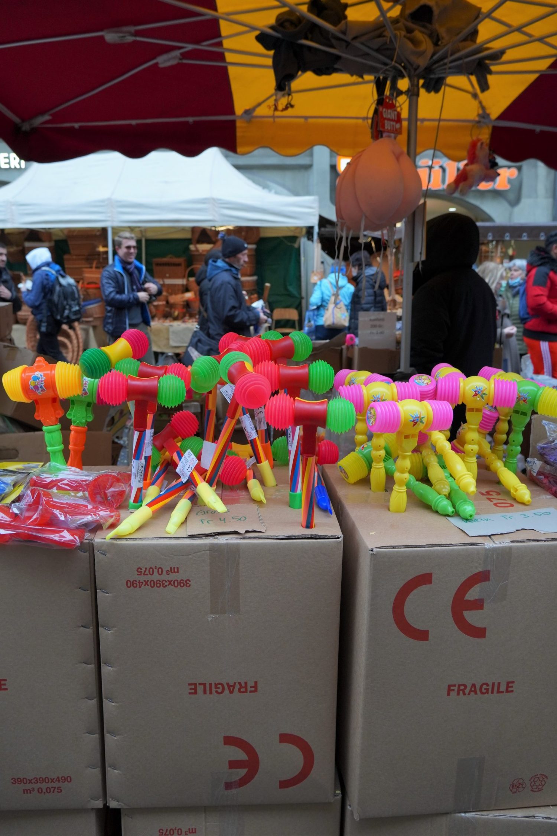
The orange inflatable balloon seen at (379, 181) lies at roughly 2.09 m from the camera.
The spot at (25, 693) sits 1.50 m from the camera.
The vector from the cardboard carton on ground seen at (222, 656) to the clear plastic bag seen at (62, 511) has a length of 0.35 m.
The depth of the plastic toy hammer seen at (142, 401) is 1.54 m.
The spot at (325, 544) lies at a distance from the plastic toy hammer seen at (142, 401) of about 0.39 m.
The image puts the spot at (325, 544) at a depth of 1.46 m.
The cardboard carton on ground seen at (222, 656) appears at a camera distance of 1.48 m.
